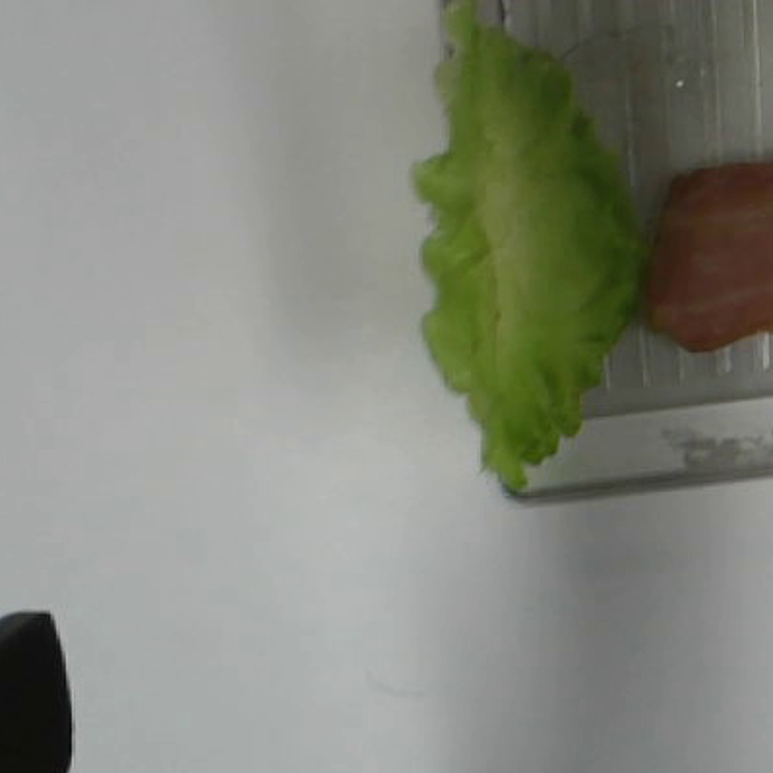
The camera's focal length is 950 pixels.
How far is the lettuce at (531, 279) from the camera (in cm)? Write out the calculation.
Actual size: about 10.9 cm
Opposite edges: (516, 42), (544, 461)
Apparent size = sqrt((544 - 516)^2 + (461 - 42)^2) = 420 px
Distance from the camera = focal length * actual size / apparent size = 950 * 10.9 / 420 = 24.7 cm
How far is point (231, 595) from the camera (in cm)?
29.6
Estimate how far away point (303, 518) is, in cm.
28.9
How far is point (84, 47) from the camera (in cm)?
25.9
